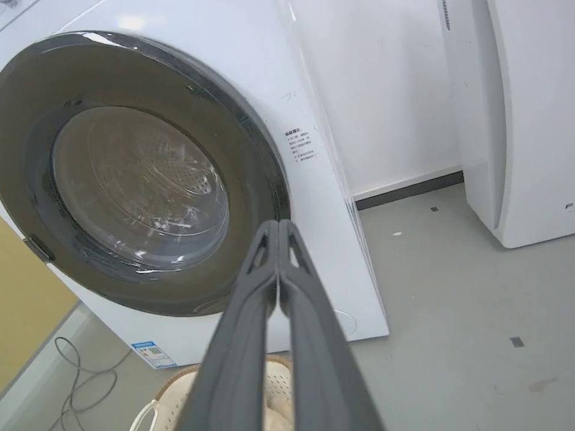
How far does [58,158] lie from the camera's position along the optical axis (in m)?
0.45

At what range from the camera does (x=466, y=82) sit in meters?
0.58

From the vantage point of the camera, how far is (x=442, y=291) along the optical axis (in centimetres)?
68.1

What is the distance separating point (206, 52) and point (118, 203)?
1.107 ft

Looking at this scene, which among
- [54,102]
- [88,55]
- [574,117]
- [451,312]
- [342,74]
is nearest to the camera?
[88,55]

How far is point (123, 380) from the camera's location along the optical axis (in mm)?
817

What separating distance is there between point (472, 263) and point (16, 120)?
91.4cm

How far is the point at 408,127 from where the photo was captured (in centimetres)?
87.3

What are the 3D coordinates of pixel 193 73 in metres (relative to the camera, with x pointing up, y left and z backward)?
(0.164, 0.108, -0.328)

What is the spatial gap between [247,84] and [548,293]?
0.68m

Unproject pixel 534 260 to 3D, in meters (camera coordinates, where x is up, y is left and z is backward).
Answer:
(-0.097, -0.538, -0.651)

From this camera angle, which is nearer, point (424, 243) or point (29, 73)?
point (29, 73)

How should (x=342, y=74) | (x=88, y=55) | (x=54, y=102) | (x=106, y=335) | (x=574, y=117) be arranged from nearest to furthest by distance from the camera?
(x=88, y=55) → (x=54, y=102) → (x=574, y=117) → (x=342, y=74) → (x=106, y=335)

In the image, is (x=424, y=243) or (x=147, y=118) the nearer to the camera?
(x=147, y=118)

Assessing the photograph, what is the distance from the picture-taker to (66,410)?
80.0cm

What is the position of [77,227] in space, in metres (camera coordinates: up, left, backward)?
(-0.021, 0.387, -0.516)

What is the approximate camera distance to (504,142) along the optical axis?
1.884 ft

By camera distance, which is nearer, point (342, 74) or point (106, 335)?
point (342, 74)

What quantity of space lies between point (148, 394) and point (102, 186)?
57.3 centimetres

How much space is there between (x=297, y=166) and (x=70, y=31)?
33.8cm

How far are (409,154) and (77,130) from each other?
85.4 centimetres

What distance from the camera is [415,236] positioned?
0.85m

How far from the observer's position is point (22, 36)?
1.152ft
